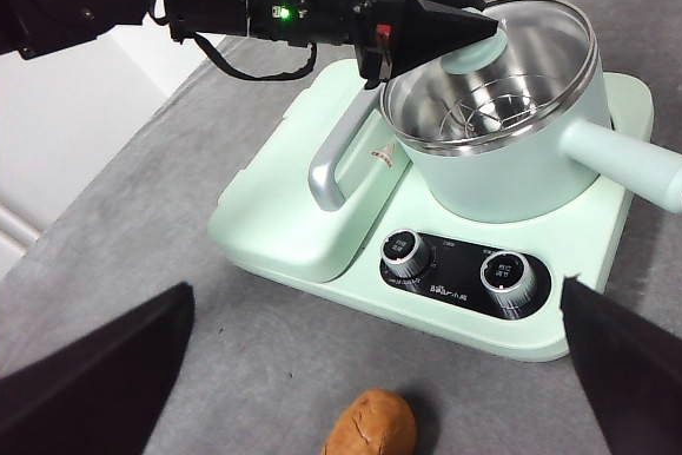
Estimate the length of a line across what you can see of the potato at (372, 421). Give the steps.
Physical size ≈ 5.4 cm
Opposite edges: (336, 421), (415, 421)
Size in pixels = 415 - 336 = 79 px
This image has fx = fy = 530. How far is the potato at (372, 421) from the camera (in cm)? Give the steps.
Depth = focal length · physical size / size in pixels = 530 · 5.4 / 79 = 36.2 cm
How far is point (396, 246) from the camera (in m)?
0.399
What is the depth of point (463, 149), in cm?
34.7
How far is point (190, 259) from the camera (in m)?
0.628
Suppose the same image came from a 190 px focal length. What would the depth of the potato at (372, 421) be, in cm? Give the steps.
Depth = focal length · physical size / size in pixels = 190 · 5.4 / 79 = 13.0 cm
